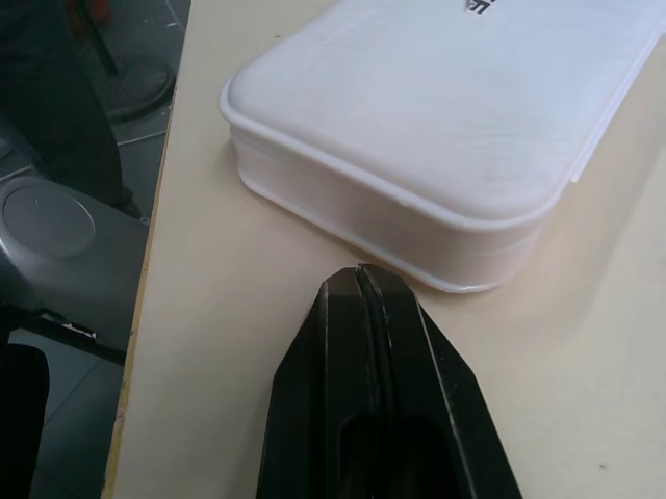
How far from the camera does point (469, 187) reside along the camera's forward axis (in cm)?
8.1

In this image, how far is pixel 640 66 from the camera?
10.8cm

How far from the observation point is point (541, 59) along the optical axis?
0.340ft

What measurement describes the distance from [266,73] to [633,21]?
0.105 meters

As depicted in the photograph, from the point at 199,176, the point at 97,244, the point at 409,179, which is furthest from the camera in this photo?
the point at 97,244

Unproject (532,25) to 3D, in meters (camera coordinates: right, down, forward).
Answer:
(0.057, -0.062, 0.113)

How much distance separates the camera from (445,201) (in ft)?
0.265

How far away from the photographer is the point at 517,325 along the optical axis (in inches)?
3.69

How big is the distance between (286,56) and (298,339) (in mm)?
78

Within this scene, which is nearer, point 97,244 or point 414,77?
point 414,77

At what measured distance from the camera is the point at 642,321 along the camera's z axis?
0.094 m

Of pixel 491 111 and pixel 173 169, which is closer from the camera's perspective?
pixel 491 111

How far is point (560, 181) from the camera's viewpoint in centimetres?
8.2

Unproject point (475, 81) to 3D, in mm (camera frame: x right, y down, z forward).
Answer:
(35, -40, 98)

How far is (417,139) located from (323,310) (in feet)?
0.129

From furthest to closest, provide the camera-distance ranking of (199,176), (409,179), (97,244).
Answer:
(97,244) → (199,176) → (409,179)

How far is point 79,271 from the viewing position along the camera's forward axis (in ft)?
0.890

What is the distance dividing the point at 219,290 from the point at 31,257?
0.702ft

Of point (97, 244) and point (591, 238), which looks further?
point (97, 244)

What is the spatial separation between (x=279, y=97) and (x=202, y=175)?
0.041 metres

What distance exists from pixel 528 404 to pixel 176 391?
0.075 meters

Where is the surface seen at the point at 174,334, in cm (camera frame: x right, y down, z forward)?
(-3.5, 2.0, 9.4)

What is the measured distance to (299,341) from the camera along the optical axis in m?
0.069
